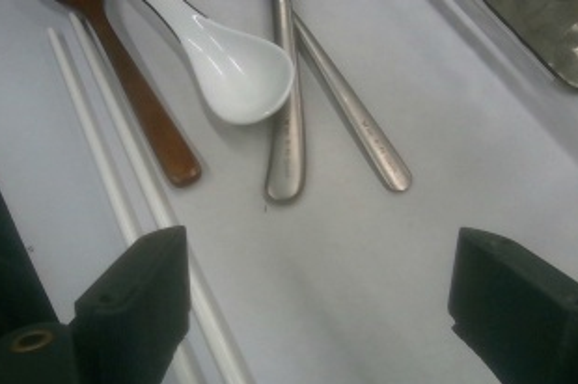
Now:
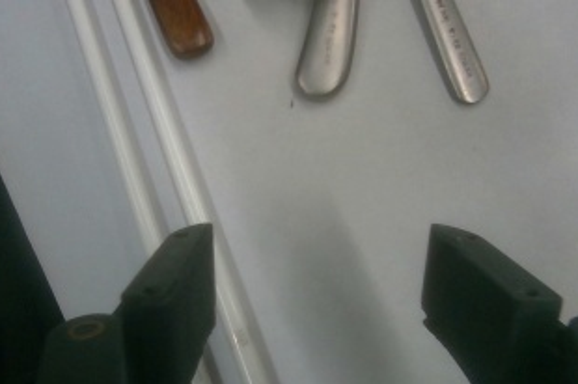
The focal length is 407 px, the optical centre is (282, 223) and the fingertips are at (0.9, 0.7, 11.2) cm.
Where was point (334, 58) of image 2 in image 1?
[292, 171]
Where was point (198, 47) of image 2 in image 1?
[191, 177]
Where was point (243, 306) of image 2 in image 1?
[243, 371]
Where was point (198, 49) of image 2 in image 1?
[191, 178]
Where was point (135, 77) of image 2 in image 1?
[145, 204]
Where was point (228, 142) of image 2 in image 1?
[219, 244]
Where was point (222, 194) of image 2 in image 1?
[218, 283]
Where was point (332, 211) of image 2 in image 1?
[307, 286]
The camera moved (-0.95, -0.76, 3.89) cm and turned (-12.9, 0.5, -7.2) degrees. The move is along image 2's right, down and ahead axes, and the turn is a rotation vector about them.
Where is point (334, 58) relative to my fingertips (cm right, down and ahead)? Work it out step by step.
Match in image 1: (292, 171)
Lens distortion: small
Corrected for the turn = (292, 171) rotated by (12.9, -0.5, 7.2) degrees = (302, 75)
Shift in x = 302 − 334 = -32 px
Pixels from centre = 302 − 282 = 20 px
Depth = (focal length × move right − pixels from centre × move ahead) / shift = (407 × (-0.95) − 20 × 3.89) / (-32) = (-386.65 − 77.8) / (-32) = -464.45 / (-32) = 14.5 cm
Right of the camera = (x − centre x) × depth / focal length = (334 − 282) × 14.5 / 407 = 1.9 cm
Down from the camera = (y − centre y) × depth / focal length = (58 − 223) × 14.5 / 407 = -5.9 cm
From the fingertips = (right, down, depth) − fingertips = (1.9, -5.9, 14.5) − (0.9, 0.7, 11.2) = (1.0, -6.6, 3.3) cm
Between the fingers? no
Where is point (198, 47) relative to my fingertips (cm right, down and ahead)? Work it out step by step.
Match in image 1: (191, 177)
Lens distortion: small
Corrected for the turn = (191, 177) rotated by (12.9, -0.5, 7.2) degrees = (195, 68)
Shift in y = 68 − 47 = 21 px
Pixels from centre = 68 − 223 = -155 px
Depth = (focal length × move down − pixels from centre × move ahead) / shift = (407 × (-0.76) − (-155) × 3.89) / 21 = (-309.32 − (-602.95)) / 21 = 293.63 / 21 = 14.0 cm
Right of the camera = (x − centre x) × depth / focal length = (198 − 282) × 14.0 / 407 = -2.9 cm
Down from the camera = (y − centre y) × depth / focal length = (47 − 223) × 14.0 / 407 = -6.1 cm
From the fingertips = (right, down, depth) − fingertips = (-2.9, -6.1, 14.0) − (0.9, 0.7, 11.2) = (-3.8, -6.8, 2.8) cm
Between the fingers? no
